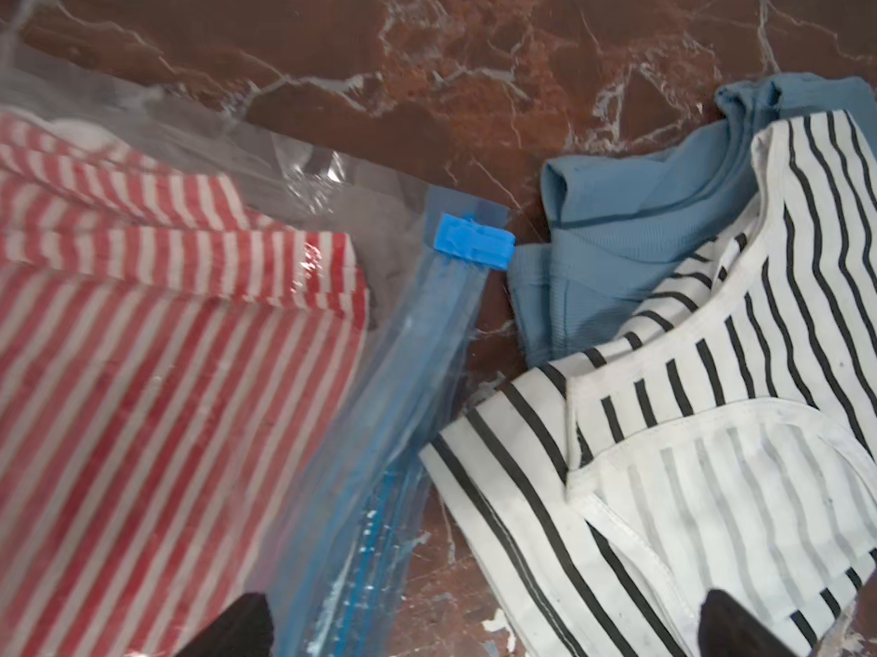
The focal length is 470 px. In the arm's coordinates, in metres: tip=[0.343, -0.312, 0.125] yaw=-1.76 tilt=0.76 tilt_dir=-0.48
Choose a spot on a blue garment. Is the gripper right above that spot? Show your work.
Blue garment: pixel (605, 223)
Spot straight below the gripper: (413, 544)
Offset right in the picture ≈ 0.084 m
Offset up in the picture ≈ 0.135 m
Picture right, in the arm's axes = (cos(yaw), sin(yaw)) = (cos(-1.76), sin(-1.76)) = (-0.188, -0.982)
Picture up, in the arm's axes = (-sin(yaw), cos(yaw)) = (0.982, -0.188)
Move = offset right * picture right + offset up * picture up = 0.084 * (-0.188, -0.982) + 0.135 * (0.982, -0.188) = (0.117, -0.108) m
Goal = tip + move = (0.343, -0.312) + (0.117, -0.108) = (0.460, -0.420) m
Length of the move = sqrt(0.117^2 + (-0.108)^2) = 0.159 m
Lined up (within 0.02 m)? 0.159 >= 0.02, so no
